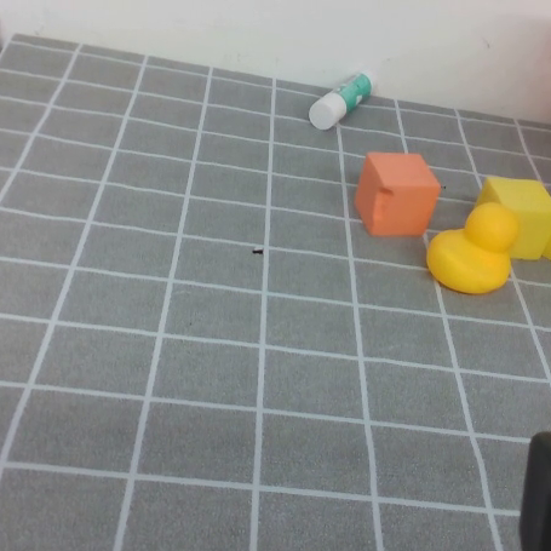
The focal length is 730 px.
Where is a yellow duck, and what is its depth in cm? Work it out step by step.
Pixel: (468, 259)
Endpoints: (461, 292), (481, 204)
Span in pixels = √((481 − 461)² + (292 − 204)²) = 90 px
Real span ≈ 5.3 cm
Depth = focal length × real span ÷ span in pixels = 730 × 5.3 ÷ 90 = 43.0 cm
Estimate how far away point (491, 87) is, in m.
0.598
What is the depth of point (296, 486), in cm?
30.7
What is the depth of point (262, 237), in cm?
43.2
